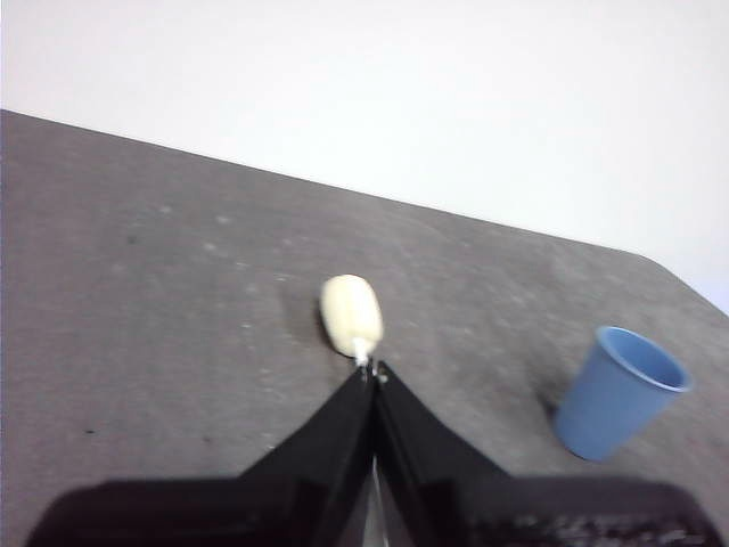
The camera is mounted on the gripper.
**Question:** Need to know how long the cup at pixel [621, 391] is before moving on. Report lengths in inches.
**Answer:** 5.1 inches.

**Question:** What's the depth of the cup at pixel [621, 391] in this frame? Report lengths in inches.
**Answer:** 17.5 inches.

